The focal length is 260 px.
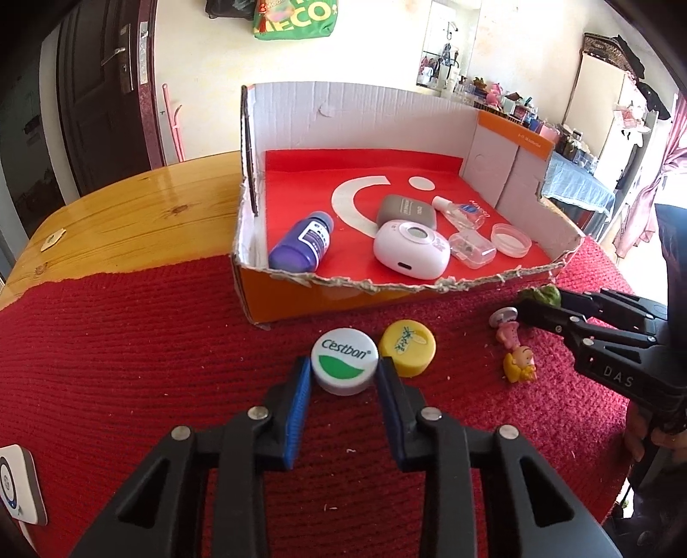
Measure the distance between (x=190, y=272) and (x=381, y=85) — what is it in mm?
1332

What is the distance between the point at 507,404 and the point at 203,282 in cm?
20.9

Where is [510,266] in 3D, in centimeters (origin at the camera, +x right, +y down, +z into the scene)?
(14.2, -2.7, 19.2)

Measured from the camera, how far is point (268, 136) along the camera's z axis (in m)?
0.233

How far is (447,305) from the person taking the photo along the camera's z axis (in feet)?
0.554

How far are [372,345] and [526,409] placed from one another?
10.7 centimetres

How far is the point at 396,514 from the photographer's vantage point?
87 mm

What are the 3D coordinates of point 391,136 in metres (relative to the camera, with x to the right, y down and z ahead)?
(0.056, -0.193, 0.268)

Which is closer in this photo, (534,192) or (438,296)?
(438,296)

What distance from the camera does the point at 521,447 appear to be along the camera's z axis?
2.21 inches

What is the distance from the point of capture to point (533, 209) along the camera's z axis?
0.713ft

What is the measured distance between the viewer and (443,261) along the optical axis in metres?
0.158

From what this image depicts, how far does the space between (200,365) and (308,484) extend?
0.083 m

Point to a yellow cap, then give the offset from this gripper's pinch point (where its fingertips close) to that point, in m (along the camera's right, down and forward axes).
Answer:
(408, 348), offset (0.033, -0.009, 0.000)

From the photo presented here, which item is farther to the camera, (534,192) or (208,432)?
(534,192)

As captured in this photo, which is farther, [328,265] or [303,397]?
[328,265]

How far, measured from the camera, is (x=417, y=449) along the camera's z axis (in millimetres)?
67

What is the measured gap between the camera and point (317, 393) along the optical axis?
0.124 metres
